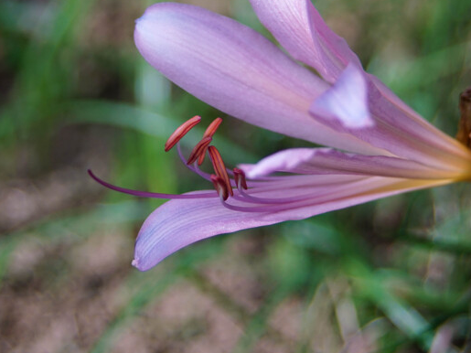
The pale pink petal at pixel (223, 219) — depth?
7.9 inches.
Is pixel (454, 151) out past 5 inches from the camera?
Yes.
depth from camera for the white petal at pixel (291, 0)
7.7 inches.
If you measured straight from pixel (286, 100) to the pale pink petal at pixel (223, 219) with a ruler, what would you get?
1.1 inches.
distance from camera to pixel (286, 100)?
8.0 inches.
